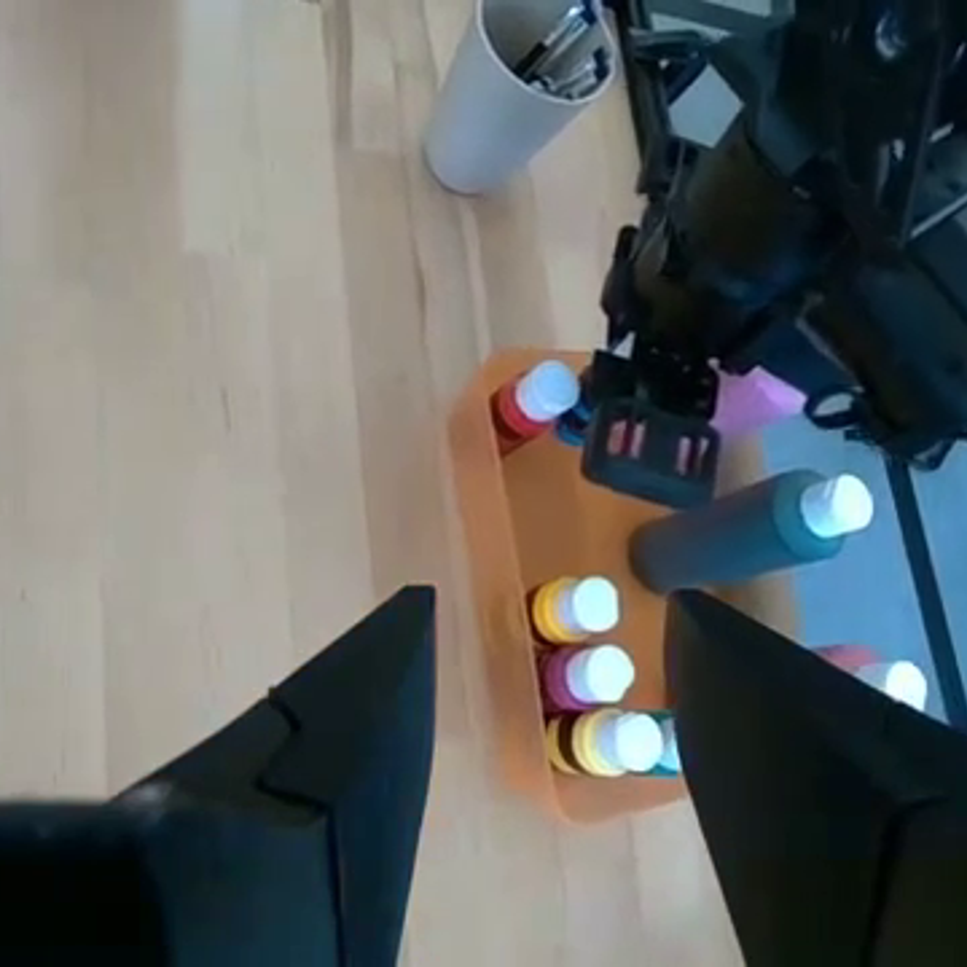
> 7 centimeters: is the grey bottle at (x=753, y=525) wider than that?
No.
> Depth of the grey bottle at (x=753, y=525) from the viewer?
Approx. 0.461 meters.
